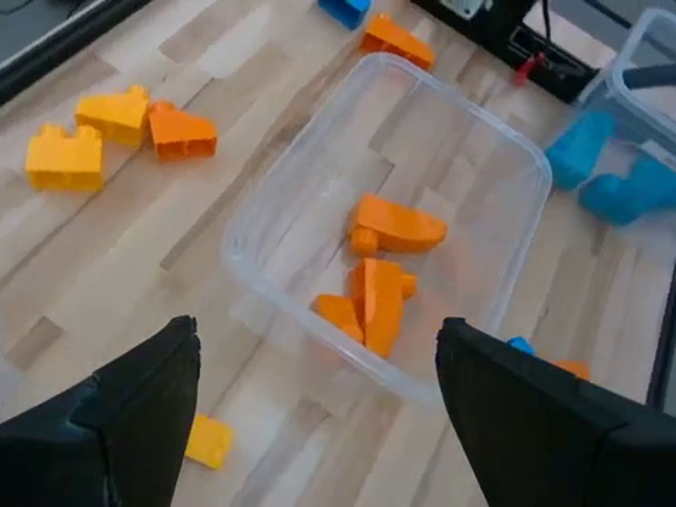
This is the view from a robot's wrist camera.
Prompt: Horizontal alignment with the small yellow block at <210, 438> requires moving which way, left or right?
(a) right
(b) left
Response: (b) left

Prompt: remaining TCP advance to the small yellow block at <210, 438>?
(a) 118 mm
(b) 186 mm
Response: (b) 186 mm

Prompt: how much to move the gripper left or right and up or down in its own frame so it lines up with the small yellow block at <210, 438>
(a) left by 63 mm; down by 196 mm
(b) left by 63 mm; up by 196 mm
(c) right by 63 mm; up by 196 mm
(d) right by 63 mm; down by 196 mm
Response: (a) left by 63 mm; down by 196 mm

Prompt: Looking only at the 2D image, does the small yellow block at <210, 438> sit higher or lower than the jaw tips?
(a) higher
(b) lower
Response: (b) lower

